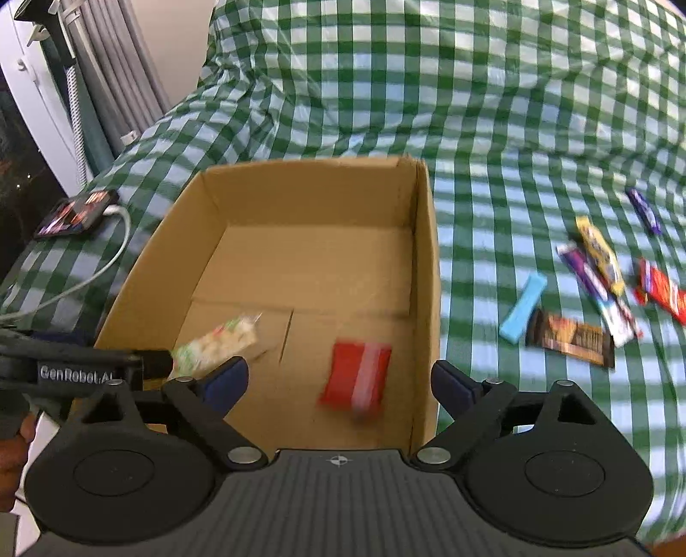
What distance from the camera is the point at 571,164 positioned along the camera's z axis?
17.66 inches

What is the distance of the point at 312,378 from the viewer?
11.72 inches

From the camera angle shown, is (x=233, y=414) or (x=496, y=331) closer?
(x=233, y=414)

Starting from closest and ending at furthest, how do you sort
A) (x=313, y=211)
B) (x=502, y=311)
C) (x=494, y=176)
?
1. (x=502, y=311)
2. (x=313, y=211)
3. (x=494, y=176)

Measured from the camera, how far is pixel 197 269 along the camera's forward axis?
1.251 feet

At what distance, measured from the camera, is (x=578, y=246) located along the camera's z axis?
14.41 inches

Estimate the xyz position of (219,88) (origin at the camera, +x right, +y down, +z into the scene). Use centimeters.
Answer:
(-23.3, -38.1, 50.0)

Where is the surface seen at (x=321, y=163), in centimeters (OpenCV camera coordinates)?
(-2.1, -13.9, 34.7)

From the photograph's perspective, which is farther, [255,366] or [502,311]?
[502,311]

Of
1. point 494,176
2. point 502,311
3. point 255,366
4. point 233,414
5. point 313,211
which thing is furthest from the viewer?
point 494,176

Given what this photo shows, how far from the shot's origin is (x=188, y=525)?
35mm

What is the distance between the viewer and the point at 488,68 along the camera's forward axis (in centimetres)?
41.6

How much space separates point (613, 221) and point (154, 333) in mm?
679

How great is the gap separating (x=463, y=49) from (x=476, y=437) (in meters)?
0.592

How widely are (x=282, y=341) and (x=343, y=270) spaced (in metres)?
0.109

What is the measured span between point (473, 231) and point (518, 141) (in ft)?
0.763

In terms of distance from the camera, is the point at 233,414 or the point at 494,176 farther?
the point at 494,176

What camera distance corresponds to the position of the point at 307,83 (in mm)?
521

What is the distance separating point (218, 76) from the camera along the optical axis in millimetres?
521

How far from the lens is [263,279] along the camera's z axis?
378 mm

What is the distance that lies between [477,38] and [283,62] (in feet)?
1.185

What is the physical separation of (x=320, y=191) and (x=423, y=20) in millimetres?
383

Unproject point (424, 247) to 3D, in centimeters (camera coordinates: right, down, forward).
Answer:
(7.9, -3.7, 29.5)
